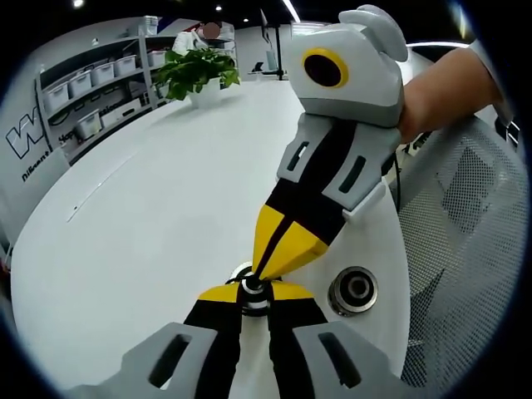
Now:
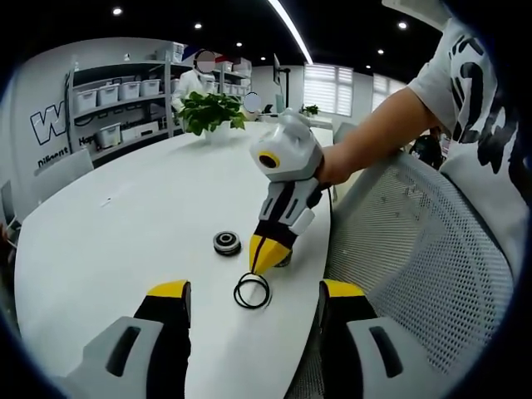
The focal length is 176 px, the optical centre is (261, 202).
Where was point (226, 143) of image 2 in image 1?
[217, 105]
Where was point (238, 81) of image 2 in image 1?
[222, 44]
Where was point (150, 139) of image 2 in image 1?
[132, 117]
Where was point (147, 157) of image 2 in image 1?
[124, 138]
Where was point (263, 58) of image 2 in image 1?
[245, 20]
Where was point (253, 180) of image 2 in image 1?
[267, 147]
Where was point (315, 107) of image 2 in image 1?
hidden
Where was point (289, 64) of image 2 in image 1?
[275, 23]
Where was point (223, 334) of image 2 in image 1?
out of view
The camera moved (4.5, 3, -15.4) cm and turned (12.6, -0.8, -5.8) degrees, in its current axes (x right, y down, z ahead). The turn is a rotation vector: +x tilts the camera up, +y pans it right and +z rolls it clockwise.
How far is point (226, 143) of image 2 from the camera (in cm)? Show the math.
Same point in image 1: (217, 105)
Lens distortion: too large to triangulate
Estimated depth ≈ 91.5 cm
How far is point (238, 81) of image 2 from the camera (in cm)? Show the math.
Same point in image 1: (222, 44)
Lens distortion: too large to triangulate
Estimated depth ≈ 379.1 cm
